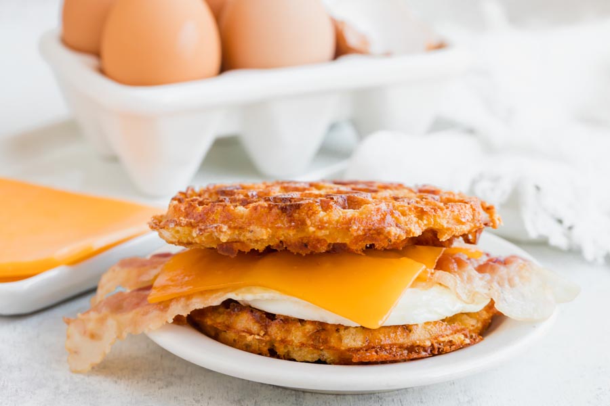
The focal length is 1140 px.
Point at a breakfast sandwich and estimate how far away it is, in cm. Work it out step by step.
Pixel: (317, 275)
Edges: (65, 319), (573, 287)
Apparent span = sqrt((573 - 65)^2 + (319 - 287)^2) = 509 px
Physical span: about 14.8 cm
Distance from the camera = focal length * physical span / apparent span = 1140 * 14.8 / 509 = 33.1 cm
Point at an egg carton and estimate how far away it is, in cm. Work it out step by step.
Pixel: (247, 108)
Edges: (80, 122), (467, 64)
Apparent span = sqrt((467 - 80)^2 + (122 - 64)^2) = 391 px
Physical span: about 17.1 cm
Distance from the camera = focal length * physical span / apparent span = 1140 * 17.1 / 391 = 49.9 cm
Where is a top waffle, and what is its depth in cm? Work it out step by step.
Pixel: (321, 216)
Edges: (150, 222), (497, 216)
Apparent span = sqrt((497 - 150)^2 + (222 - 216)^2) = 347 px
Physical span: about 10.0 cm
Distance from the camera = focal length * physical span / apparent span = 1140 * 10.0 / 347 = 32.9 cm
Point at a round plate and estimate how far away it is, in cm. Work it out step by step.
Pixel: (361, 376)
Edges: (151, 339), (547, 329)
Apparent span = sqrt((547 - 151)^2 + (339 - 329)^2) = 396 px
Physical span: about 10.9 cm
Distance from the camera = focal length * physical span / apparent span = 1140 * 10.9 / 396 = 31.4 cm
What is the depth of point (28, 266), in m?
0.379
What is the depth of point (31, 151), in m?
0.589
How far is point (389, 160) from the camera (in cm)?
47.7
